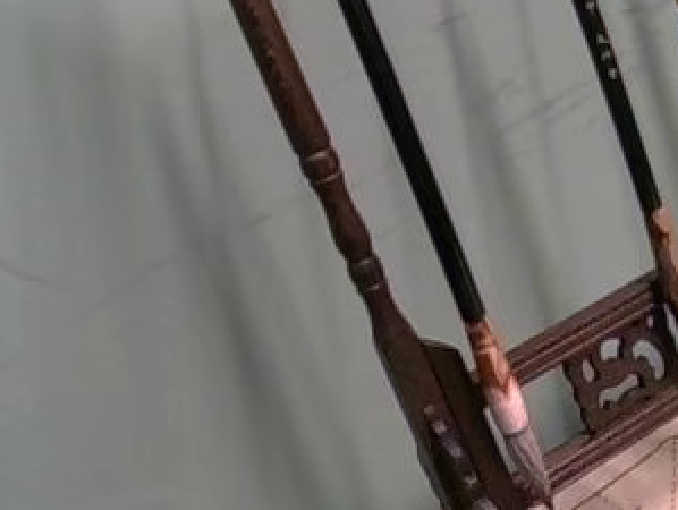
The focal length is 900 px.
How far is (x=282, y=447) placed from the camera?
0.590 meters

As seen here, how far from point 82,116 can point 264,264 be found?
142mm

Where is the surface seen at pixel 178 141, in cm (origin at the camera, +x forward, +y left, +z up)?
(53.8, 9.7, 6.9)

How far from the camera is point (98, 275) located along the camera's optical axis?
0.536 metres

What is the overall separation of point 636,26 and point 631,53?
0.063 ft

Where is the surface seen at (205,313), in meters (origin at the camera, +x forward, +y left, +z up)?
(0.560, 0.083, -0.036)

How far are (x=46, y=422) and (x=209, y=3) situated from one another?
269 millimetres

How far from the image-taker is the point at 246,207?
556mm

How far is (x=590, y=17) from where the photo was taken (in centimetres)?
42.6

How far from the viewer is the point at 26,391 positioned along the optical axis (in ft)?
1.751

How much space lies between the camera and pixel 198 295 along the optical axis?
556mm

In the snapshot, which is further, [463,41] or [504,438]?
[463,41]

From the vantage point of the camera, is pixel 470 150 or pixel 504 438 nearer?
pixel 504 438

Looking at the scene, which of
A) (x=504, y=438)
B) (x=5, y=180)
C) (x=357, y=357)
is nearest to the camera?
(x=504, y=438)

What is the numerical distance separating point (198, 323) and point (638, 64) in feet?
1.152

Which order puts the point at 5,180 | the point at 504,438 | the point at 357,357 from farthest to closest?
the point at 357,357
the point at 5,180
the point at 504,438

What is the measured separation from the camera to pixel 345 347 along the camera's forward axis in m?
0.590

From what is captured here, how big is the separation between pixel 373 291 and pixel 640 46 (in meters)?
0.342

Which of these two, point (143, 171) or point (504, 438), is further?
point (143, 171)

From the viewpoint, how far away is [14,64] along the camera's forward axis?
50.4 cm

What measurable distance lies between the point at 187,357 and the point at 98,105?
0.163m

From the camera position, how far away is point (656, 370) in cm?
47.3

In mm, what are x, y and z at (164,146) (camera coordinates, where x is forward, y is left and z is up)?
(536, 105, 66)
